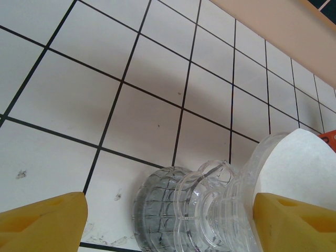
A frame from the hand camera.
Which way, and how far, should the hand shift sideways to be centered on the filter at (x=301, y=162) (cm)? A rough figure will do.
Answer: right 9 cm
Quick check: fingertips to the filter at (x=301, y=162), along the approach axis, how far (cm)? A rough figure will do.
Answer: approx. 5 cm
